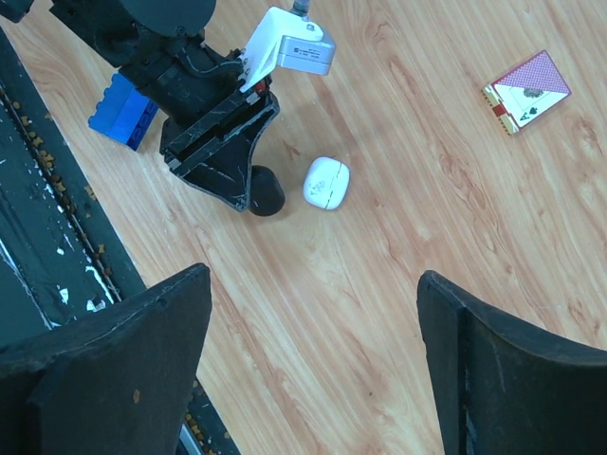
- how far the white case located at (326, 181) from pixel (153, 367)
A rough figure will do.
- About 0.35m, straight-line.
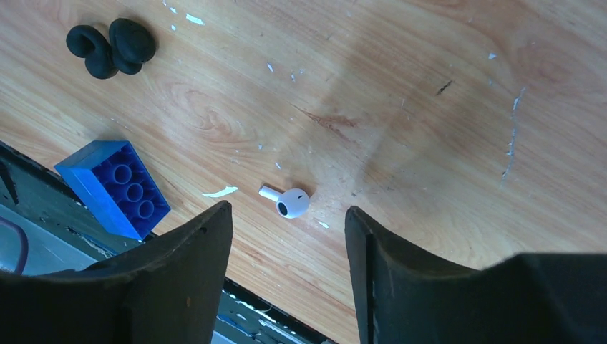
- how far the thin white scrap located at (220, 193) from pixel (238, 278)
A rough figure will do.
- About 0.11m, straight-line.
